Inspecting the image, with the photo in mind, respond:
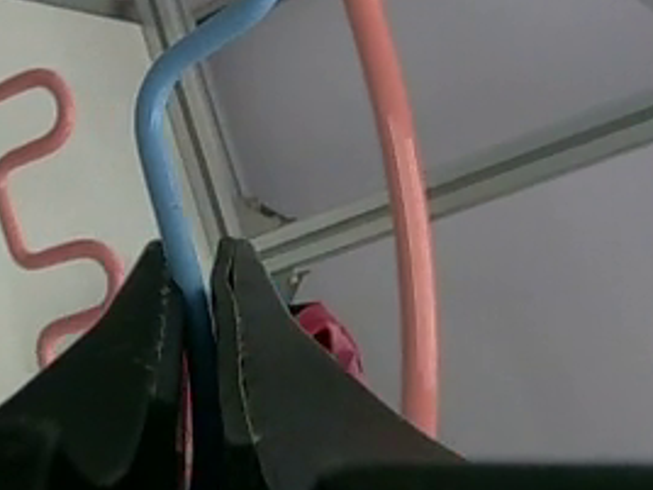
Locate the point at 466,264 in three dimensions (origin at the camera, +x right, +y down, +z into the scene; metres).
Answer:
(0.133, 0.017, 0.963)

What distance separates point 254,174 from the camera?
1.060m

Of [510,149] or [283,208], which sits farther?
[283,208]

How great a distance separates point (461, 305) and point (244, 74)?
344 mm

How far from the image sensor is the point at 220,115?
93.5 centimetres

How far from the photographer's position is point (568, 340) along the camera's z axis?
3.033 feet

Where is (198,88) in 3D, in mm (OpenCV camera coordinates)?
(-126, -153, 922)

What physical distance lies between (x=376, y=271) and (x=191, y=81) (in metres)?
0.274

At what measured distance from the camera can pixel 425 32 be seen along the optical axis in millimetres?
963

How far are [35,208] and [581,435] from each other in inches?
21.15

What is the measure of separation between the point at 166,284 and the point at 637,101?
0.681 metres

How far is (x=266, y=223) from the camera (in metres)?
0.905

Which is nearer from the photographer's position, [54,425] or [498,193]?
[54,425]

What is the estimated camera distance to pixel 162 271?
125mm

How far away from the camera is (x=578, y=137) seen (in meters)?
0.760

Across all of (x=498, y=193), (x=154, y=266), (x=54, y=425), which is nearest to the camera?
(x=54, y=425)

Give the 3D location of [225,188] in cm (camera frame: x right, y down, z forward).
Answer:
(-9.8, -5.4, 91.0)

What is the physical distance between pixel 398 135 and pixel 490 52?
749mm

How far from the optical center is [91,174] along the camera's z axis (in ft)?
2.592

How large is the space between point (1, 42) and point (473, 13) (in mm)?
459

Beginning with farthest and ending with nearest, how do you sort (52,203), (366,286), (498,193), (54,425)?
1. (366,286)
2. (498,193)
3. (52,203)
4. (54,425)

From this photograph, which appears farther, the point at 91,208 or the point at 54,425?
the point at 91,208

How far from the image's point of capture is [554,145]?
2.520 feet
